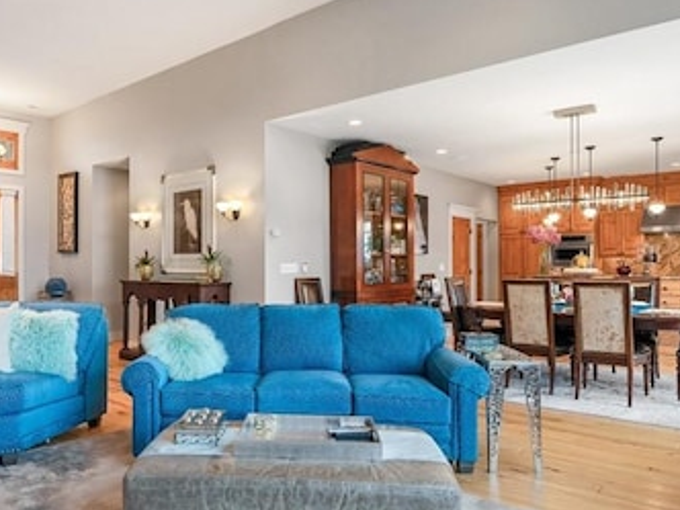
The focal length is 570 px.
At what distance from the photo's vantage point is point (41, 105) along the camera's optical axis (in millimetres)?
7480

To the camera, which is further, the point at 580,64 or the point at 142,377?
the point at 580,64

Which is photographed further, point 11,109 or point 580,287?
point 11,109

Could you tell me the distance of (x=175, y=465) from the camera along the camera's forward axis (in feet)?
6.65

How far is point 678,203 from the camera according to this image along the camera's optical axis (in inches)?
376

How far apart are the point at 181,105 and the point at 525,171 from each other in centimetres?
560

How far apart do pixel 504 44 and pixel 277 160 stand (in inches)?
100

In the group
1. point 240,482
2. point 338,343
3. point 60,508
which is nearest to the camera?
point 240,482

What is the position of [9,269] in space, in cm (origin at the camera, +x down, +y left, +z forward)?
(20, 456, 748)

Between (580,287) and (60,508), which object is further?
(580,287)

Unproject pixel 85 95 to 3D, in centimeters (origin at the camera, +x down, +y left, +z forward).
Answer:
(-208, 334, 720)

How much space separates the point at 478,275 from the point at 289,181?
5805 millimetres

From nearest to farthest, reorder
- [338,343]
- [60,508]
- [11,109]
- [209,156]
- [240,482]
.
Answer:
[240,482]
[60,508]
[338,343]
[209,156]
[11,109]

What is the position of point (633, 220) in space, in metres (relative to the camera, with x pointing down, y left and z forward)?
(-0.57, -4.77, 9.92)

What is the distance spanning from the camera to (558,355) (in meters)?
5.23

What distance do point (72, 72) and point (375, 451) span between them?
5926 mm

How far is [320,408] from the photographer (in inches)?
125

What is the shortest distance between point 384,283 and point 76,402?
4.00 metres

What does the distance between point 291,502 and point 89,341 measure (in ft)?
7.48

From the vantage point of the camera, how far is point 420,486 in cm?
200

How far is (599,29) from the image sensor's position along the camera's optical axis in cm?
380

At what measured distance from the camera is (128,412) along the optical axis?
4178mm

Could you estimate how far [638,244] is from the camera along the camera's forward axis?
9.91m
